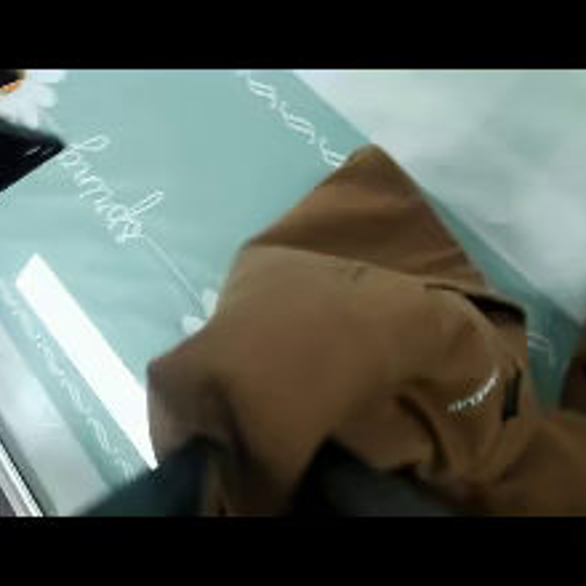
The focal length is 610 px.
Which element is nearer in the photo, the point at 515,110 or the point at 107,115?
the point at 515,110

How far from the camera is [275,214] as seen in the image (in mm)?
353

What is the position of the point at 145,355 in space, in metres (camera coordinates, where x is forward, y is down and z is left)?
(0.389, 0.041, 0.096)

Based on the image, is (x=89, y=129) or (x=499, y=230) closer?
(x=499, y=230)

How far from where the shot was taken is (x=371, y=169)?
32.5cm

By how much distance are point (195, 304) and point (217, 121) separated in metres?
0.11

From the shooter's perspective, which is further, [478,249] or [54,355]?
[54,355]

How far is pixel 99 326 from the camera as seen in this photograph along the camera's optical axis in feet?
1.34

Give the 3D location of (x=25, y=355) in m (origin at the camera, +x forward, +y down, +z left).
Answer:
(0.438, 0.046, 0.197)

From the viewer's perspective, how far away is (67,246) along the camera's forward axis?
0.43m

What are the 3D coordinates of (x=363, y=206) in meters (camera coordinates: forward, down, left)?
(0.319, -0.044, -0.036)

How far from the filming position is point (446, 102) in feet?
1.04

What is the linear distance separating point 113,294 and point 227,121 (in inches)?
5.35

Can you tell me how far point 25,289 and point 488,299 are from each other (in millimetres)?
328

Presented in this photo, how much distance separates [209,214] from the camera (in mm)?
376

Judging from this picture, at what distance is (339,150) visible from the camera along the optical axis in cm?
34.0

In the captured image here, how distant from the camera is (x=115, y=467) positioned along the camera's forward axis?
0.39m

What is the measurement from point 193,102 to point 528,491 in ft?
0.96

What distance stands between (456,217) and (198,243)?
15.5 centimetres

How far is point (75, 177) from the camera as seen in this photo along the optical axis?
16.92 inches
